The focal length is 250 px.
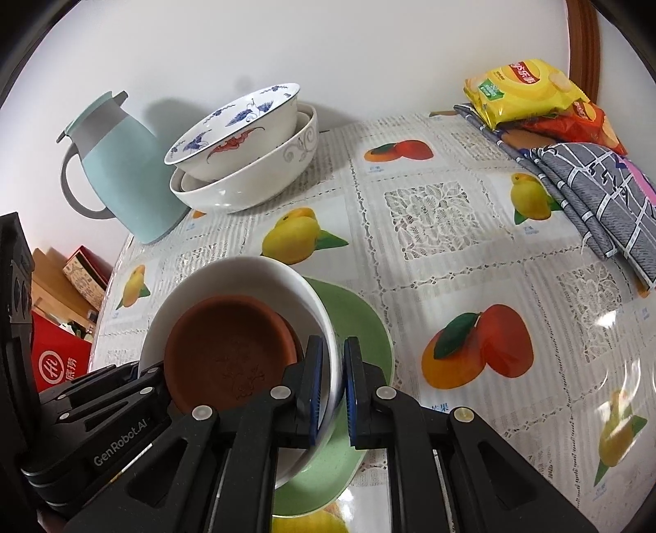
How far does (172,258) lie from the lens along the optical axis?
0.271m

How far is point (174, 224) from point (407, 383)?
358 millimetres

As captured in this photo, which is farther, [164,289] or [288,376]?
[164,289]

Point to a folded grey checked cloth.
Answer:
(591, 192)

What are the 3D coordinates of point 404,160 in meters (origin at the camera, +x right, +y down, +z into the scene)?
(0.080, -0.134, 0.255)

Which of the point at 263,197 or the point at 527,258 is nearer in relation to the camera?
the point at 527,258

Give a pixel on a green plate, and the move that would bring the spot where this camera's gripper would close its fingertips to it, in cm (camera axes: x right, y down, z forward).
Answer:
(361,323), offset (1.5, -1.1, 1.5)

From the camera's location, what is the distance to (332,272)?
0.657 ft

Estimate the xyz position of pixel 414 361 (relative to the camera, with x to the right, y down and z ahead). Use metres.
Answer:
(0.051, 0.052, 0.149)

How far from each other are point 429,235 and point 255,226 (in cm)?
17.2

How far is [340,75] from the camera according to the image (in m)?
0.283

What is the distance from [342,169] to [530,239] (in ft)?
0.690

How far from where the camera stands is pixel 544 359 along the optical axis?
121mm

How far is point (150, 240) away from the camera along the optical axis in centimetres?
30.8

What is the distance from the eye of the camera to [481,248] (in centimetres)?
17.7

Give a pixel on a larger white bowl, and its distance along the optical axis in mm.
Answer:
[254, 180], 212 mm

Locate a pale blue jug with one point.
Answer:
(126, 172)

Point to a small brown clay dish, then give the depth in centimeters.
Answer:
(230, 349), 12.7 centimeters

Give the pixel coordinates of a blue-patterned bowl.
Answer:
(242, 127)

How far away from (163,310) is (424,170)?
0.870 feet

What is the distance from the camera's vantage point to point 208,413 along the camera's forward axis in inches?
2.55

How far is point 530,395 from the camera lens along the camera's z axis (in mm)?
114

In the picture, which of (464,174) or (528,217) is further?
(464,174)
